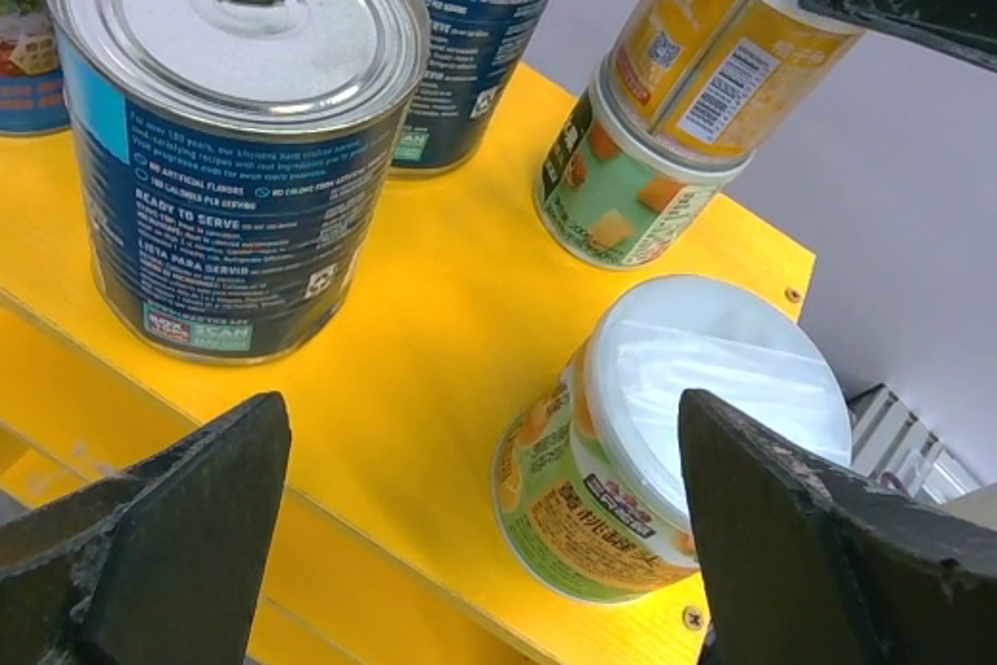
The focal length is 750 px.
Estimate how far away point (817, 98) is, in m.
0.72
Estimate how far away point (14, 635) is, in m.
0.06
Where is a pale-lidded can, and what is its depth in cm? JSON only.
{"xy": [242, 37], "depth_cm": 17.1}
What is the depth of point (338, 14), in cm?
18.6
